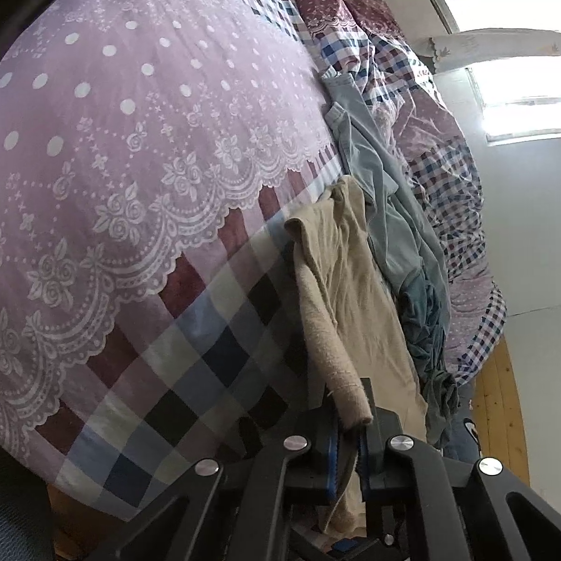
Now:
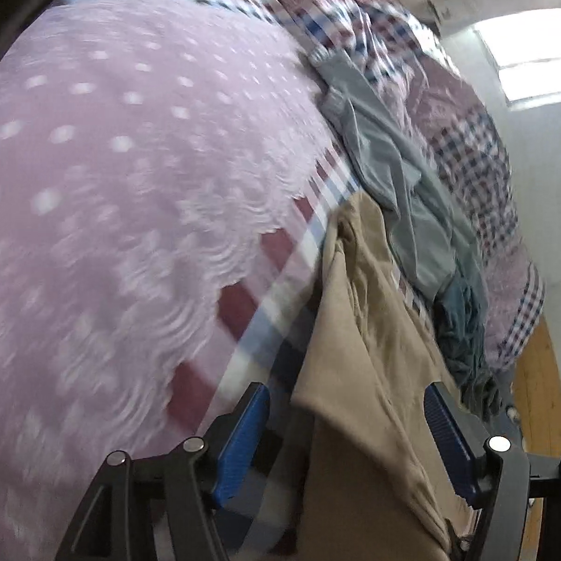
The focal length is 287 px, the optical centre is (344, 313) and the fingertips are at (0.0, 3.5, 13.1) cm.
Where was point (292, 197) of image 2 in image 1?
[290, 169]
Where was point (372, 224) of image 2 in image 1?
[356, 201]
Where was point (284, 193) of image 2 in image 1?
[286, 163]
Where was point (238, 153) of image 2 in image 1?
[257, 124]
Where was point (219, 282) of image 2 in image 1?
[230, 204]
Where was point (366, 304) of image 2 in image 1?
[347, 243]
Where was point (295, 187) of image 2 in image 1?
[296, 162]
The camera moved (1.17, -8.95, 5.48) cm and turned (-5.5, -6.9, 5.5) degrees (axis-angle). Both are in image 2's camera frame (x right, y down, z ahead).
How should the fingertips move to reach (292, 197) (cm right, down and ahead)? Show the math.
Match in image 1: (290, 169)
Lens distortion: too large to triangulate
Depth ≈ 17.5 cm
Right of the camera ≈ -3.4 cm
Down from the camera ≈ -7.6 cm
Offset = (right, down, depth) - fingertips = (-3.4, -7.6, 17.5) - (0.0, 3.5, 13.1) = (-3.4, -11.1, 4.4) cm
Between the fingers? no
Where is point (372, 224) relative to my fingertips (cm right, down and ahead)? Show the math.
Match in image 1: (356, 201)
Lens distortion: too large to triangulate
Depth ≈ 26.2 cm
Right of the camera ≈ 2.7 cm
Down from the camera ≈ -8.5 cm
Offset = (right, down, depth) - fingertips = (2.7, -8.5, 26.2) - (0.0, 3.5, 13.1) = (2.7, -12.0, 13.1) cm
Between the fingers? no
